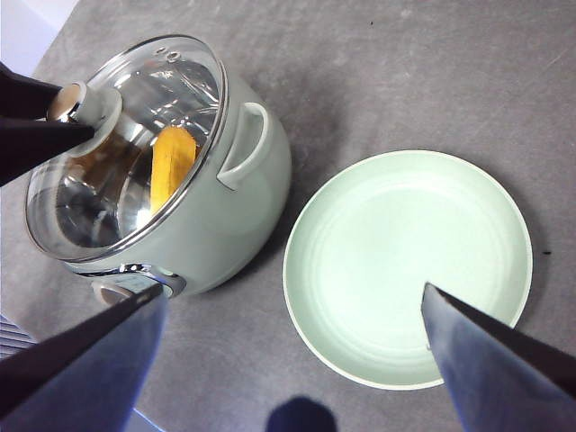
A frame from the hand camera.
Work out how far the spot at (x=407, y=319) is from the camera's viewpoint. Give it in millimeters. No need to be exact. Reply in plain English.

Measured from the camera, the spot at (x=407, y=319) is 328 mm away.

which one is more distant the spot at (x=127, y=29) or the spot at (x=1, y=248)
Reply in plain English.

Of the pair the spot at (x=127, y=29) and the spot at (x=1, y=248), the one farther out is the spot at (x=127, y=29).

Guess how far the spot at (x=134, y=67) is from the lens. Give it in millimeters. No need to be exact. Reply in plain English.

From the viewpoint of this photo, the spot at (x=134, y=67) is 427 mm away.

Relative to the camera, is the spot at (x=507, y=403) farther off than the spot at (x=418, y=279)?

Nope.

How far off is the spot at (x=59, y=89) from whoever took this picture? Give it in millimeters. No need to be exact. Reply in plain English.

The camera is separated from the spot at (x=59, y=89) by 356 mm.

